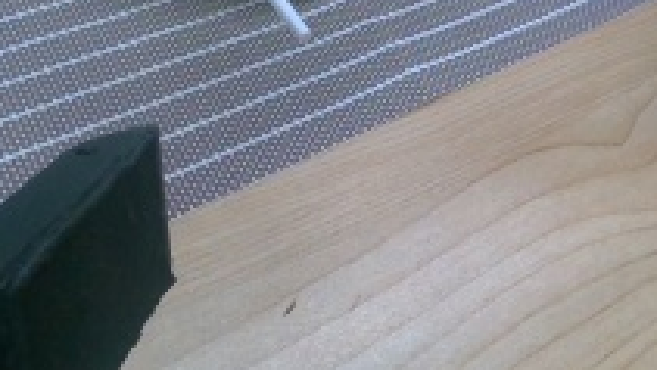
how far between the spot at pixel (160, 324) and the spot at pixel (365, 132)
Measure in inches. 3.2 in.
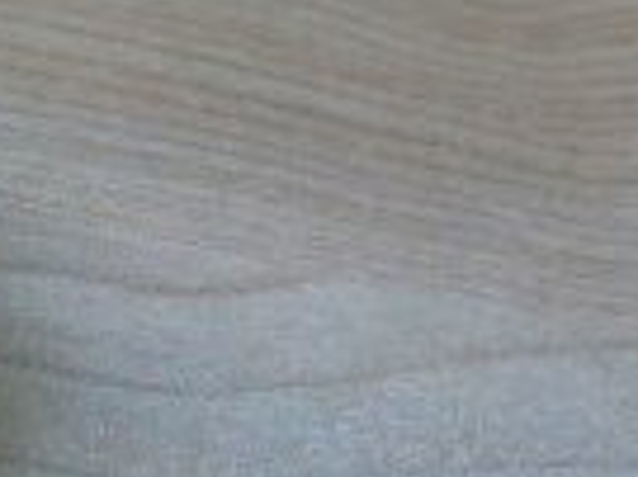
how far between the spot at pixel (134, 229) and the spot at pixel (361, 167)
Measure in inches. 1.0 in.
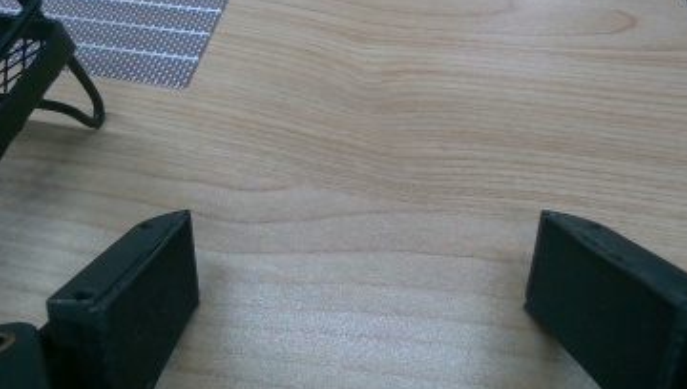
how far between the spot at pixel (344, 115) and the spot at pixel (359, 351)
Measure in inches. 2.8 in.
